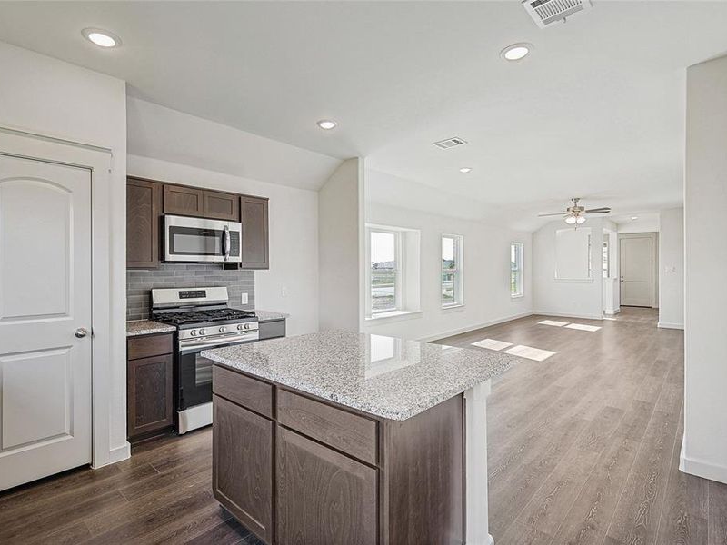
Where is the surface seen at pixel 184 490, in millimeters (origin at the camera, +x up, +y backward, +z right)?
(-1322, -2394, -1088)

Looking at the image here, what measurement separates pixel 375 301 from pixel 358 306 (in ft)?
6.40

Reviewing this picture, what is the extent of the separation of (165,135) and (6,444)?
2.49m

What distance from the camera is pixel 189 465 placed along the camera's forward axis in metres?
2.70

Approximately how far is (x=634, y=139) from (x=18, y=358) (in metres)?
5.46

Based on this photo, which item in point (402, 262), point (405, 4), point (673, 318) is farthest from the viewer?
point (673, 318)

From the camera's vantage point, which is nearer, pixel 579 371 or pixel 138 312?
pixel 138 312

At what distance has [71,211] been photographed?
2.52 meters

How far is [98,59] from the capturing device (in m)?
2.43

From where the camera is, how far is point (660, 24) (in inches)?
87.1

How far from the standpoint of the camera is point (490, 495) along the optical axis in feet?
7.96

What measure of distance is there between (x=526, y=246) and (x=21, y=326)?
10473 millimetres

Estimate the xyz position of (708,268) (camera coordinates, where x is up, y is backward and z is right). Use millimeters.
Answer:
(26, -2640, 2166)

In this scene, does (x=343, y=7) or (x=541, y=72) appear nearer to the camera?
(x=343, y=7)

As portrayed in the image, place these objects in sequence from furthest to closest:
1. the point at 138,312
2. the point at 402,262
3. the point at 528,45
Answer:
the point at 402,262, the point at 138,312, the point at 528,45

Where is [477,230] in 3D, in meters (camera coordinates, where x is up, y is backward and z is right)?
(0.88, -8.47, 2.35)

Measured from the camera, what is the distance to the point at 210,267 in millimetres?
4019

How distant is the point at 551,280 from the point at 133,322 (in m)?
10.0

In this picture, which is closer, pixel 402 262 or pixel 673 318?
pixel 402 262

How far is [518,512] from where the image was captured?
2.26 m

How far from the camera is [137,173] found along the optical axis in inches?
139

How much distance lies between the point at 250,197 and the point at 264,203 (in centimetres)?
18

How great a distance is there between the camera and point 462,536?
5.83 ft
